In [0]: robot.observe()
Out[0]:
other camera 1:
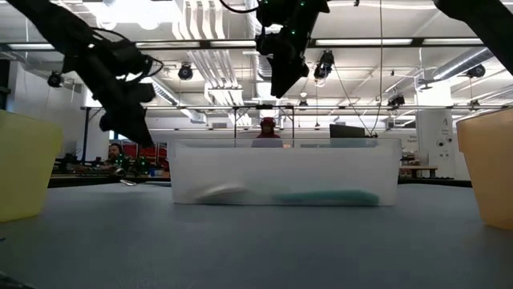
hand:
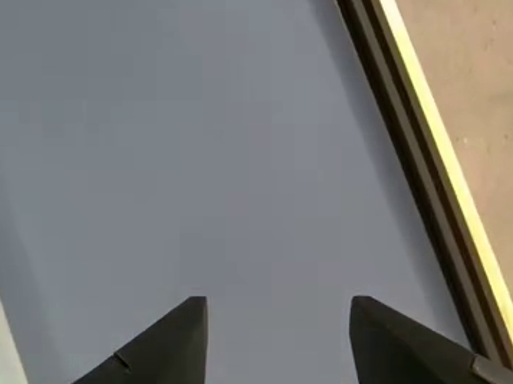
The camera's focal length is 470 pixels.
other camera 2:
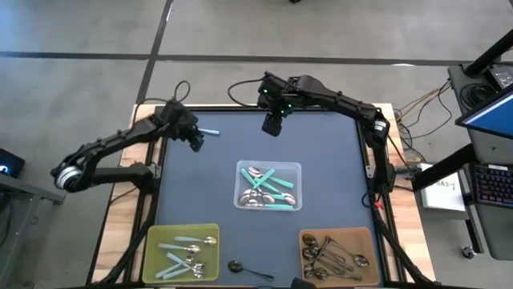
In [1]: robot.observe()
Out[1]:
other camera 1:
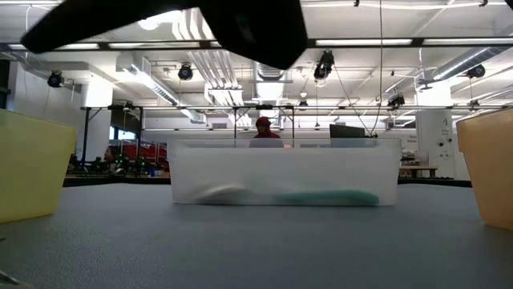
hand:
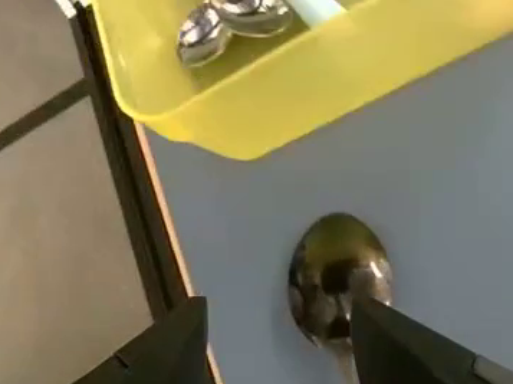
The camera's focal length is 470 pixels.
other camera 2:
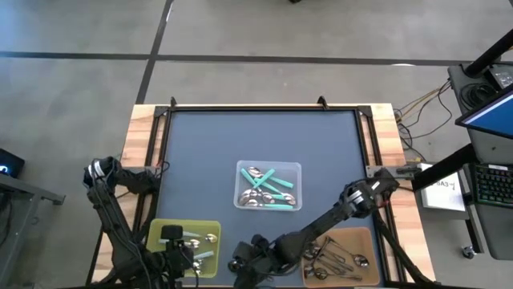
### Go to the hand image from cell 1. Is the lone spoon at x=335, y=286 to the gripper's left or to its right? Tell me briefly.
Right for the lone spoon at x=335, y=286.

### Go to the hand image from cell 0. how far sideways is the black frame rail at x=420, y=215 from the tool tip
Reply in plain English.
For the black frame rail at x=420, y=215: 0.112 metres to the right.

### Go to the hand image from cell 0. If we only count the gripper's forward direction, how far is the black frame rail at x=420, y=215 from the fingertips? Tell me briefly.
Approx. 0.222 metres.

